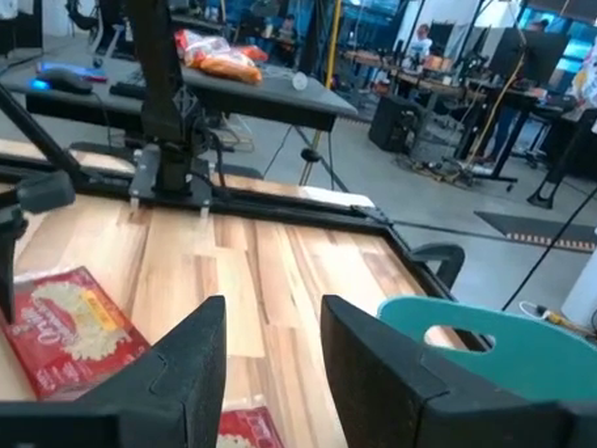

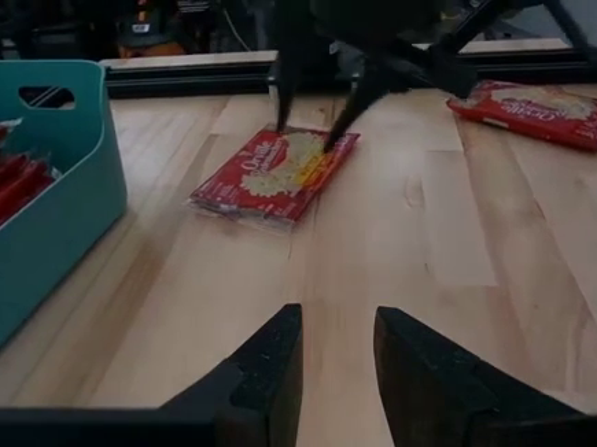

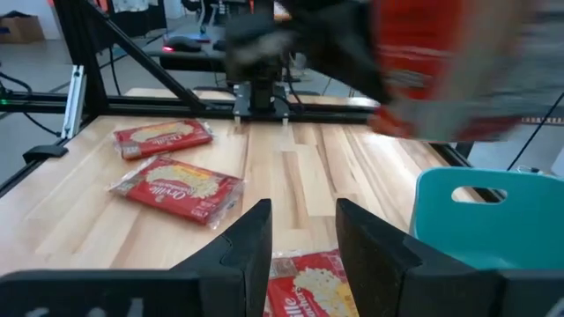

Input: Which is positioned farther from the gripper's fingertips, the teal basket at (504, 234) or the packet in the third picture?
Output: teal basket
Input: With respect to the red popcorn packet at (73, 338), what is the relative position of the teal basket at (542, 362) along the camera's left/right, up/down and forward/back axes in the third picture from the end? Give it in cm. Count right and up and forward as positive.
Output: (+39, -1, -3)
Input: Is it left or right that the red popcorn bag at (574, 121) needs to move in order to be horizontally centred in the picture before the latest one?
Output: left
